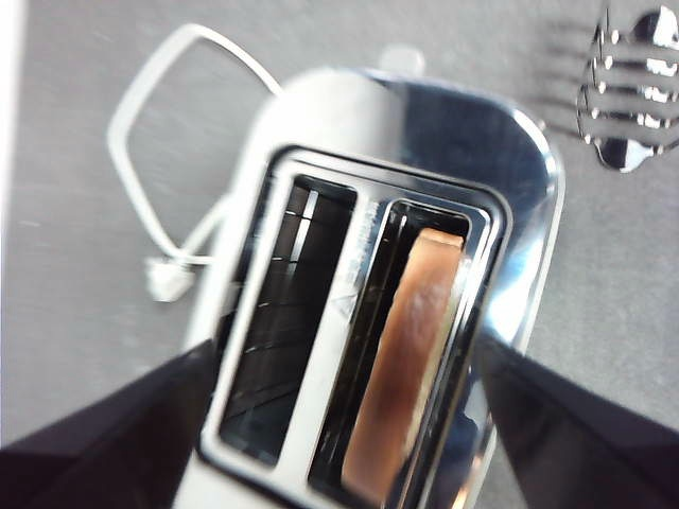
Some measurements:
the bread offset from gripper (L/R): 29 mm right
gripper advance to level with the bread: 66 mm
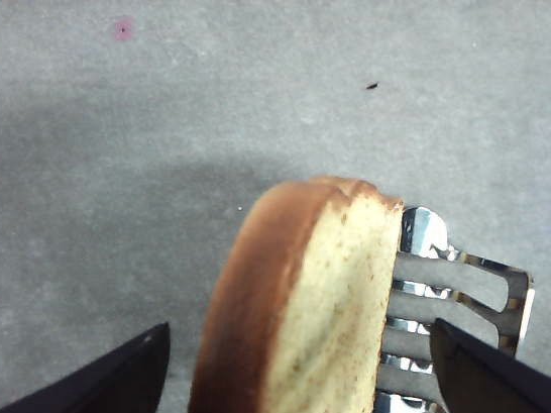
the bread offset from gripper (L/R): 4 mm left
